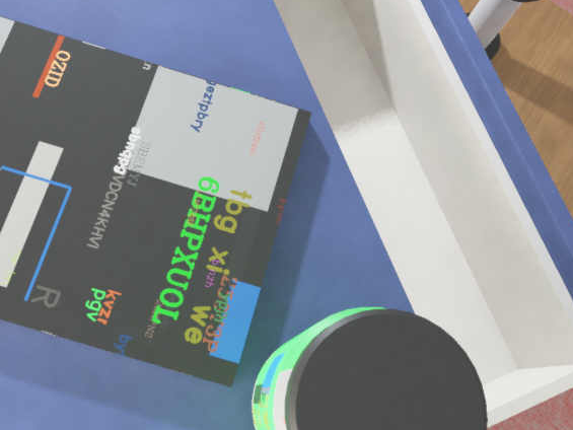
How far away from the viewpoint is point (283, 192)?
1.140ft

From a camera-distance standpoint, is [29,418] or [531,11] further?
[531,11]

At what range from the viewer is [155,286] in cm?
32.5

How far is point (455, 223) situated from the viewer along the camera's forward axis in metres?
0.501

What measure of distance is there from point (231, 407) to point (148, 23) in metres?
0.224

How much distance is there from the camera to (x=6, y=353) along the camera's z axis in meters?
0.318

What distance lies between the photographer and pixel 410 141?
52.7cm

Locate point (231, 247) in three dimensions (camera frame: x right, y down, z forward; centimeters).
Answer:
(-2.9, 1.7, 33.5)

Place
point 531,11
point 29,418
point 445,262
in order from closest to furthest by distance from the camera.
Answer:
point 29,418 → point 445,262 → point 531,11

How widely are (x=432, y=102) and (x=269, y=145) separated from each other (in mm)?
171

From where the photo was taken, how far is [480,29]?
82.8cm

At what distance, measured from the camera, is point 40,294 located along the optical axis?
0.317 metres

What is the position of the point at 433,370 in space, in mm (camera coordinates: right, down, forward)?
(49, 52, 214)

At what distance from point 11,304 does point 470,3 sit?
32.05 inches

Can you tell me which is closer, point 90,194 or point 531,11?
point 90,194

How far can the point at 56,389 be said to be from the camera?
1.037ft

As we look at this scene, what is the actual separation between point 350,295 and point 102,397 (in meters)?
0.139
